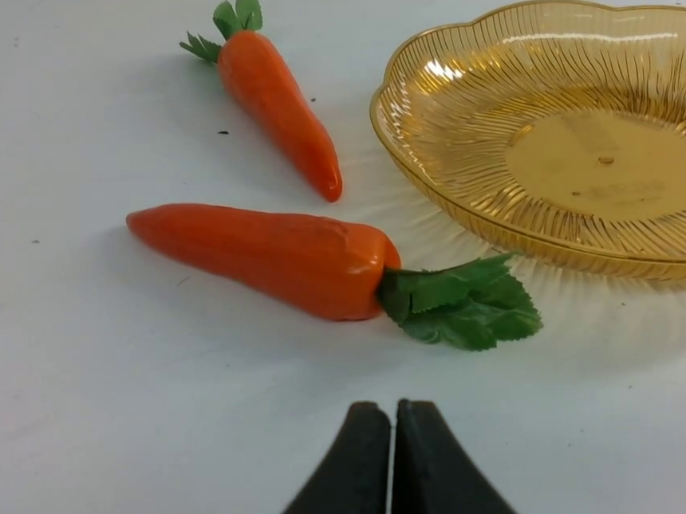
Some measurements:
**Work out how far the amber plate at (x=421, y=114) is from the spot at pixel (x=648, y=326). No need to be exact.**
16 cm

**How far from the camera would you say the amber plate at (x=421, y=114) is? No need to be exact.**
39 cm

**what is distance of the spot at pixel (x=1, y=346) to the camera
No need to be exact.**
31 cm

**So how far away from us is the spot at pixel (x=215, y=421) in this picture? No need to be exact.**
27 cm

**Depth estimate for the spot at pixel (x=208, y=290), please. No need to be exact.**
33 cm

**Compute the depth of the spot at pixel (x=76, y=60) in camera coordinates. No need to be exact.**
50 cm

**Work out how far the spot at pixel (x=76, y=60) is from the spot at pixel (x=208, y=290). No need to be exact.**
26 cm

